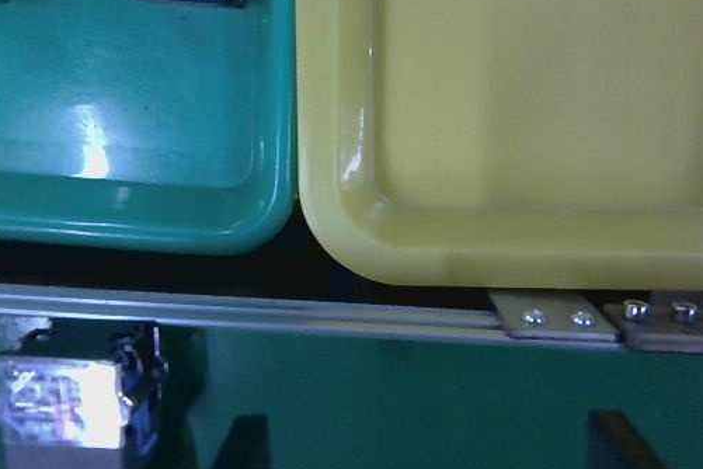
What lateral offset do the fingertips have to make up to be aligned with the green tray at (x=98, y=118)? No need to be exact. 5in to the left
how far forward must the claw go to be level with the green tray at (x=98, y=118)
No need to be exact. around 4in
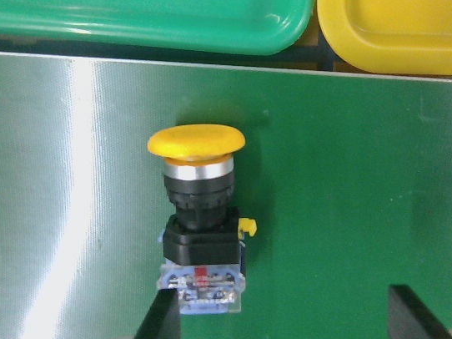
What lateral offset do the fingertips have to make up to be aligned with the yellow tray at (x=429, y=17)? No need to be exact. 4in to the right
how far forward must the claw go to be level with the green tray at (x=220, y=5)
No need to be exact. around 3in
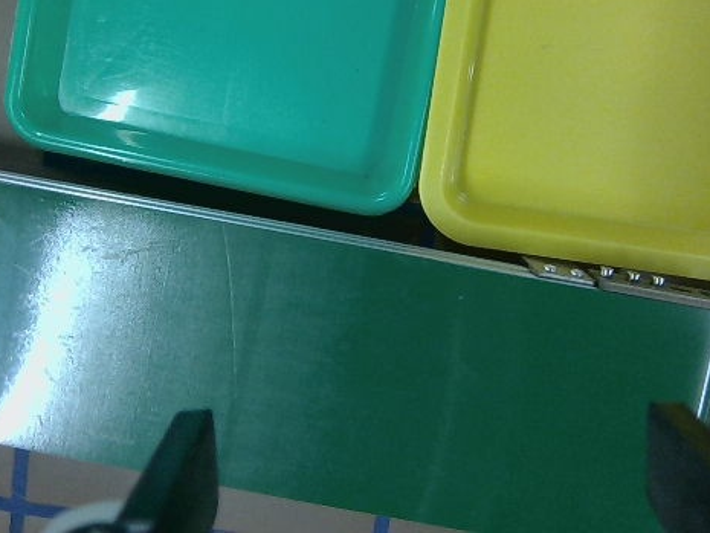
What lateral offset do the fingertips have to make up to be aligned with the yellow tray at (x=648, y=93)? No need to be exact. 6in to the right
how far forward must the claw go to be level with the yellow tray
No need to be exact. around 11in
